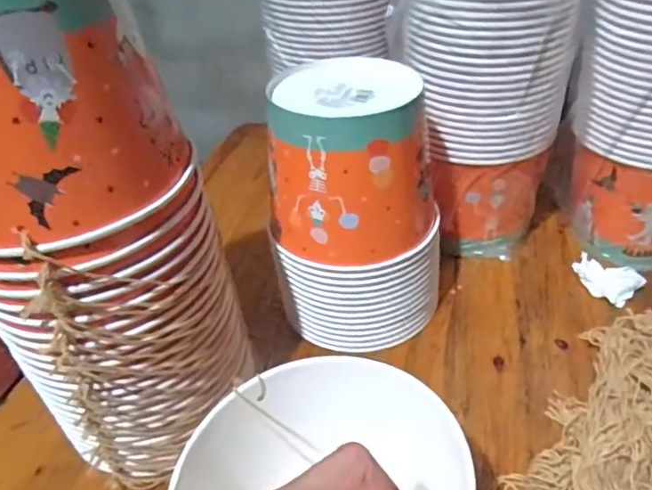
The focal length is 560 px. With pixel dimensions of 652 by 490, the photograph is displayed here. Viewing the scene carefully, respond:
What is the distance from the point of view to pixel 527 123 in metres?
0.528

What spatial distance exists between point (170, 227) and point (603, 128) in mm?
413

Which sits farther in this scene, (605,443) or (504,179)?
(504,179)

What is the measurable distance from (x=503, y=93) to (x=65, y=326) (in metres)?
0.407

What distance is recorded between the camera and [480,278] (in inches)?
23.91

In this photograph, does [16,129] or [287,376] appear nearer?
[16,129]

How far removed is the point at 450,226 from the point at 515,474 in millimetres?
277

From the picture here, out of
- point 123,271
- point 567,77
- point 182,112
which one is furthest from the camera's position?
point 182,112

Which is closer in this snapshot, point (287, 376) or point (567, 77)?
point (287, 376)

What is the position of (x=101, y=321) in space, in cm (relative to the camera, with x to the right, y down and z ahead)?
(-14.3, 4.9, 36.9)

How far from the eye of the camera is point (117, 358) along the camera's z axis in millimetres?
390

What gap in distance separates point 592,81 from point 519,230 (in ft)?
0.605

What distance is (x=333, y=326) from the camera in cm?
54.2

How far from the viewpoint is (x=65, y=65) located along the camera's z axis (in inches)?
11.75

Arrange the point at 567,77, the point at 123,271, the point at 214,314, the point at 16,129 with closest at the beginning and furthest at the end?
the point at 16,129
the point at 123,271
the point at 214,314
the point at 567,77

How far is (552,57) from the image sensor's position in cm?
49.4

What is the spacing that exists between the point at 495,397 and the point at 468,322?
0.093 m

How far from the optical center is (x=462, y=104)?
525mm

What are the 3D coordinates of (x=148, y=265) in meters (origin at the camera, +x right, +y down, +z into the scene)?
(-0.114, 0.014, 0.371)

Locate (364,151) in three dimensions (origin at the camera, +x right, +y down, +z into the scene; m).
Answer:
(0.030, -0.072, 0.427)

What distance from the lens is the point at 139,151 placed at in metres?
0.343

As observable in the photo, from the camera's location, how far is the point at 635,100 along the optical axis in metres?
0.489

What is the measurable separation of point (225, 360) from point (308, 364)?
0.409 feet
